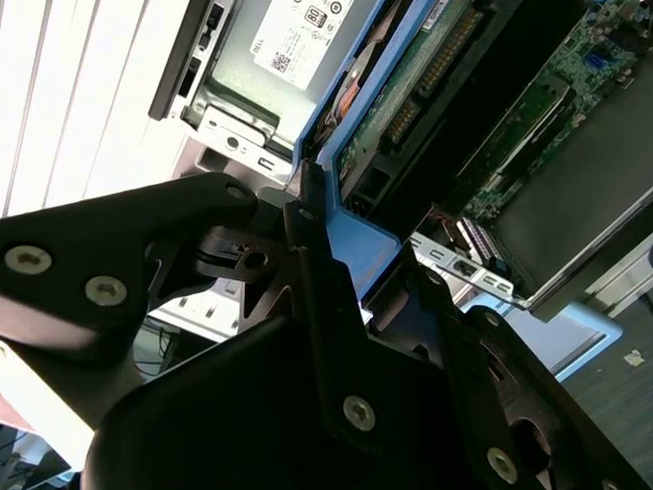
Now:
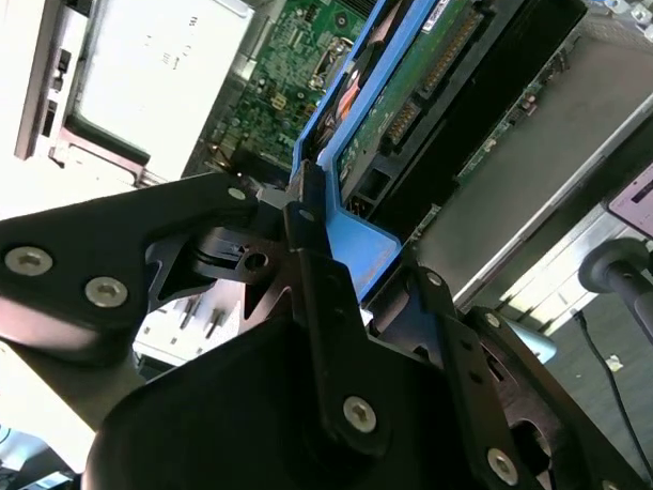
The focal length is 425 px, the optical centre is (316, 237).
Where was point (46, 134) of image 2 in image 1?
[183, 94]
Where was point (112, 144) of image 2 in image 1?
[245, 106]
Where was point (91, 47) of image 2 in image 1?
[241, 3]
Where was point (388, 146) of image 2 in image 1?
moved
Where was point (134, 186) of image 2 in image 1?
[264, 149]
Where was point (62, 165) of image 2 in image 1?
[194, 126]
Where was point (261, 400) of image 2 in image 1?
on the gripper
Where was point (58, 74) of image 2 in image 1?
[206, 30]
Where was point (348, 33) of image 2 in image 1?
hidden
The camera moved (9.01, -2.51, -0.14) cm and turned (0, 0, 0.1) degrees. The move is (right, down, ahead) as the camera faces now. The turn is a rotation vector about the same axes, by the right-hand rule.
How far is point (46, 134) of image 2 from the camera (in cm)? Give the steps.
In image 1: (183, 94)
Lens distortion: small
Without the rotation = (183, 94) rotated by (0, 0, -0.1) degrees = (183, 94)
Parallax in x = 183 - 46 = 137 px
Pixels from centre = 183 - 316 = -133 px
Depth = (focal length * move right - pixels from centre * move ahead) / parallax = (425 * 9.01 - (-133) * (-0.14)) / 137 = (3829.25 - 18.62) / 137 = 3810.63 / 137 = 27.8 cm
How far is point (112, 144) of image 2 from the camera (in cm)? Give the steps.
In image 1: (245, 106)
Lens distortion: small
Without the rotation = (245, 106) rotated by (0, 0, -0.1) degrees = (245, 106)
Parallax in x = 245 - 112 = 133 px
Pixels from centre = 245 - 316 = -71 px
Depth = (focal length * move right - pixels from centre * move ahead) / parallax = (425 * 9.01 - (-71) * (-0.14)) / 133 = (3829.25 - 9.94) / 133 = 3819.31 / 133 = 28.7 cm
